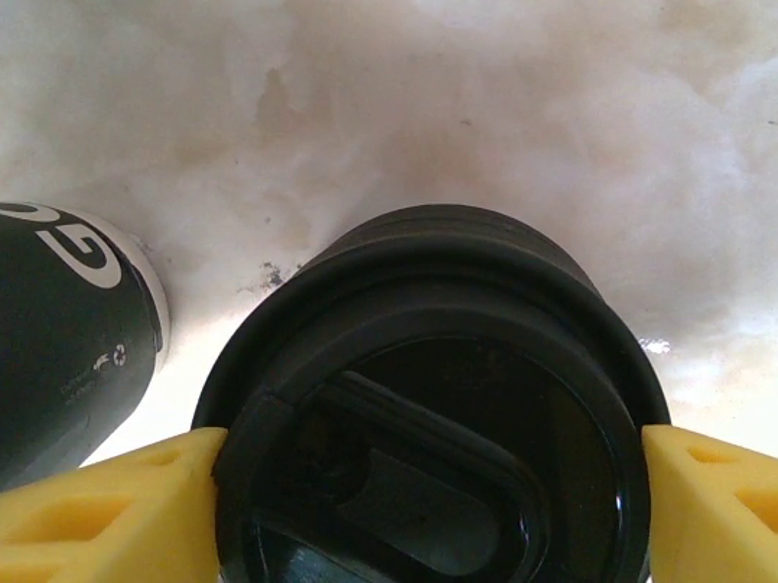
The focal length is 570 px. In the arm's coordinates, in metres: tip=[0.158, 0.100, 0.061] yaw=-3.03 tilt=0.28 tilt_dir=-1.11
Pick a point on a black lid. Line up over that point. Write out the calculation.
Black lid: at (436, 401)
Where the gripper would land: (435, 457)
Gap right in the picture: about 0.000 m
Gap up in the picture: about 0.012 m
Picture right, in the arm's axes = (cos(yaw), sin(yaw)) = (cos(-3.03), sin(-3.03)) = (-0.994, -0.111)
Picture up, in the arm's axes = (-sin(yaw), cos(yaw)) = (0.111, -0.994)
Move = gap right * picture right + gap up * picture up = 0.000 * (-0.994, -0.111) + 0.012 * (0.111, -0.994) = (0.001, -0.012) m
Target = tip + move = (0.158, 0.100) + (0.001, -0.012) = (0.159, 0.088) m
Distance to move = sqrt(0.001^2 + (-0.012)^2) = 0.012 m
Lined up before the move (within 0.02 m)? 0.012 < 0.02, so yes
